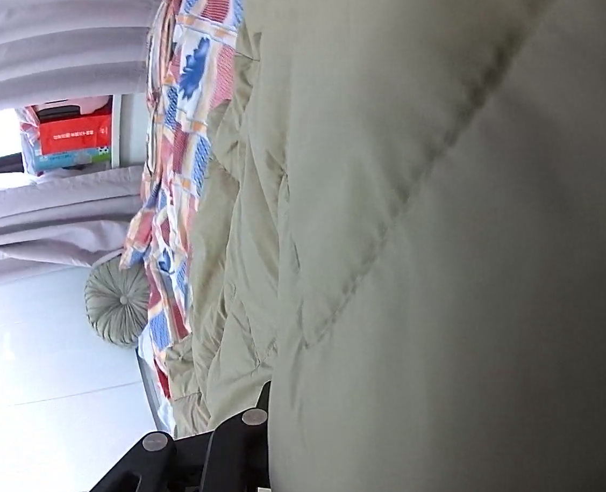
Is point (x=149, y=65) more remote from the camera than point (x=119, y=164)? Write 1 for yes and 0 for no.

0

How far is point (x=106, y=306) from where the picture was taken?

110.7cm

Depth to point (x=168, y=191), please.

76.4cm

